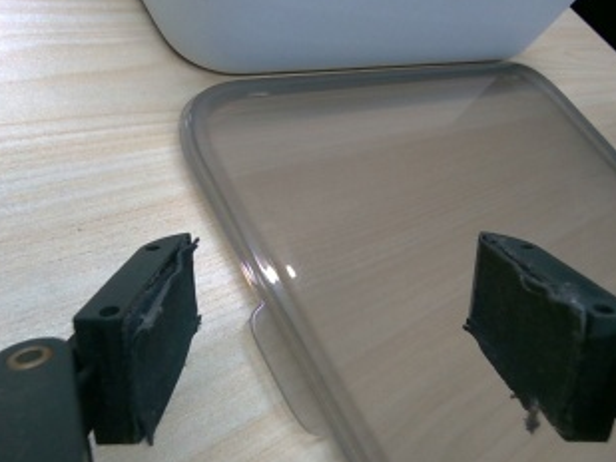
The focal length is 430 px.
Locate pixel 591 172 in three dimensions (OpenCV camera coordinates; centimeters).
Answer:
(20.2, -4.2, 30.9)

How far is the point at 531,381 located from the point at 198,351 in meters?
0.090

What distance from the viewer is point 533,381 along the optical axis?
0.080 metres

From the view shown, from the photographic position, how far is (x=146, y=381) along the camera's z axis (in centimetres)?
6.9

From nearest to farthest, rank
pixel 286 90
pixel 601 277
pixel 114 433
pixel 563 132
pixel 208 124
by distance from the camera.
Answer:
pixel 114 433 → pixel 208 124 → pixel 286 90 → pixel 601 277 → pixel 563 132

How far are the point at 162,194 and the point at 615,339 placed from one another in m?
0.136

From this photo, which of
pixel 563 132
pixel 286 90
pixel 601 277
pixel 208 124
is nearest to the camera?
pixel 208 124

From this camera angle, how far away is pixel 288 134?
0.198m

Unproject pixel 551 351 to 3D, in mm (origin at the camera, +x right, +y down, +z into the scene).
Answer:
(42, 21, 74)

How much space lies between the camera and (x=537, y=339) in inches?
3.06

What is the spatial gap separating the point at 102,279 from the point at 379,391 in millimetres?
97

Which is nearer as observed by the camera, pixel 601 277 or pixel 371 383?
pixel 371 383

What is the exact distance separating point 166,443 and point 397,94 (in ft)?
0.714

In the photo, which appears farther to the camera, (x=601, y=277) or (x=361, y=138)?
(x=601, y=277)

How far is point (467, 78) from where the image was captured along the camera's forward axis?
1.006 ft

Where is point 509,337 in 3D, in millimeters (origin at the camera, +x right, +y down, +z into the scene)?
(40, 21, 86)

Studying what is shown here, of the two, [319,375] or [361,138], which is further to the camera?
[361,138]

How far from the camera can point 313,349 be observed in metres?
0.146

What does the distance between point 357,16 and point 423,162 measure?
3.13 inches

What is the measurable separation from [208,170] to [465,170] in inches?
5.89

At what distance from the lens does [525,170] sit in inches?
10.68

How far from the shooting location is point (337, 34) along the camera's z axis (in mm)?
209

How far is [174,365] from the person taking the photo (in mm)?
84
